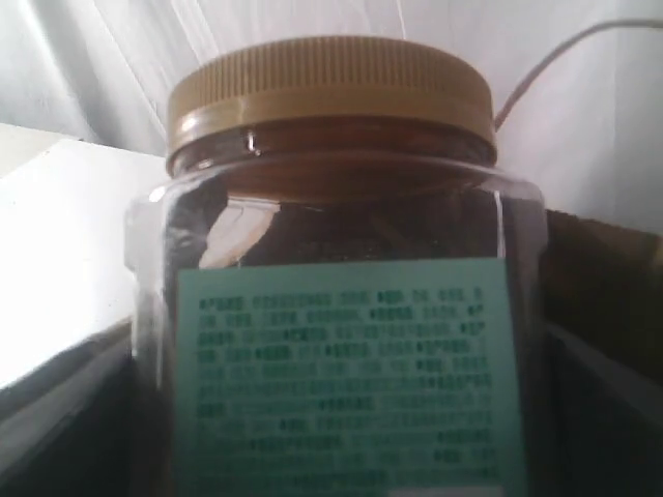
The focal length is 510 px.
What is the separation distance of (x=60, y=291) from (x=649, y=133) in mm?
666

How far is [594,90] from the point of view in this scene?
0.481 m

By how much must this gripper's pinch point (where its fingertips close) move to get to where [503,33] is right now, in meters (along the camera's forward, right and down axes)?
(0.372, 0.166, -0.217)

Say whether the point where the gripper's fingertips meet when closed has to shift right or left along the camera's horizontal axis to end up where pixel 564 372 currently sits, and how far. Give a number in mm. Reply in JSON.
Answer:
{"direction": "right", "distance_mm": 36}

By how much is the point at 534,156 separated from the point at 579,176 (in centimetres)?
5.0

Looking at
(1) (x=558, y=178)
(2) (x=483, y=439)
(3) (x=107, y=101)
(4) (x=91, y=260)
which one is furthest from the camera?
(3) (x=107, y=101)

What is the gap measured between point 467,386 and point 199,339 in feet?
0.128

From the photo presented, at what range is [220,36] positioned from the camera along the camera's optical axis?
2.349 feet

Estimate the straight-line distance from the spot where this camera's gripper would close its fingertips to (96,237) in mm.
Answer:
677

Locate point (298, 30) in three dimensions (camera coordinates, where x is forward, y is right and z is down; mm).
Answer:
(628, -39, -241)

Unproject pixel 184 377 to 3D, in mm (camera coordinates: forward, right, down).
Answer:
(72, -20, 21)

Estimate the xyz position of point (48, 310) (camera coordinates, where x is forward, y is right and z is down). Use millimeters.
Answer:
(608, -333, 98)

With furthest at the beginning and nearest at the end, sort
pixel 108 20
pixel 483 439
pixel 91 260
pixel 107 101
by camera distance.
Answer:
pixel 107 101 → pixel 108 20 → pixel 91 260 → pixel 483 439

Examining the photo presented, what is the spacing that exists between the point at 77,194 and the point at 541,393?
890 mm

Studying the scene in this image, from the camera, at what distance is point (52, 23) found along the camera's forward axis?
3.144 ft

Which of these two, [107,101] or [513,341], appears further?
[107,101]

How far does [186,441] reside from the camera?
7.1cm

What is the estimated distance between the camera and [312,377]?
0.238 feet

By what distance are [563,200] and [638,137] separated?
0.110 meters

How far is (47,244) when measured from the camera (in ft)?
2.399

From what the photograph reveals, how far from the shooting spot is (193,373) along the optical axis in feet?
0.235

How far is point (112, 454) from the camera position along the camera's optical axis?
0.072m

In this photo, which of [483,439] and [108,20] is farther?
[108,20]

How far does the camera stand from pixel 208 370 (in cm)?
7.2

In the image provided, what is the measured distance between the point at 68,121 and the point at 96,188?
0.446 m

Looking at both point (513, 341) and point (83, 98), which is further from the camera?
point (83, 98)

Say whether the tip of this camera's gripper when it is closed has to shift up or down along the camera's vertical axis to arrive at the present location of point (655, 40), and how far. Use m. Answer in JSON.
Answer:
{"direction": "up", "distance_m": 0.187}
